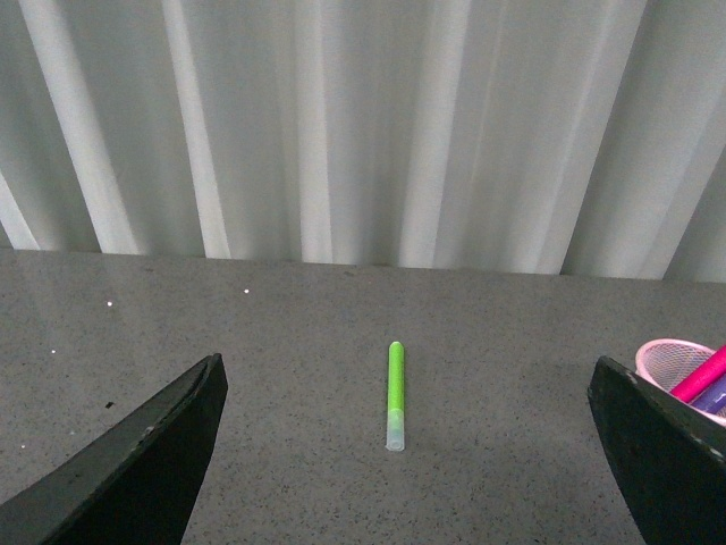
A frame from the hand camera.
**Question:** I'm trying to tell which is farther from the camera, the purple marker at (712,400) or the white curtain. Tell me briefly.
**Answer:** My answer is the white curtain.

